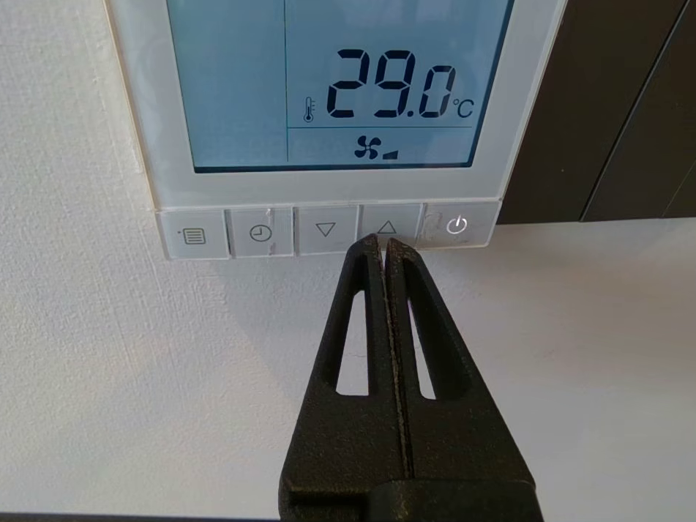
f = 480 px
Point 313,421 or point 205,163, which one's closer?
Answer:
Point 313,421.
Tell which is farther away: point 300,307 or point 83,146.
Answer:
Point 300,307.
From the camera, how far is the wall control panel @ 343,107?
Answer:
Approx. 9.9 centimetres.
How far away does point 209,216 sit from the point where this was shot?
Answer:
Approx. 11.0 centimetres.
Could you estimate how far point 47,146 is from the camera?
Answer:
Approx. 11.2 centimetres.
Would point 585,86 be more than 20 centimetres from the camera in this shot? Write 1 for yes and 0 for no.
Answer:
0
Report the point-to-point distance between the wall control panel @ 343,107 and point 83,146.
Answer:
Approx. 6.4 centimetres.
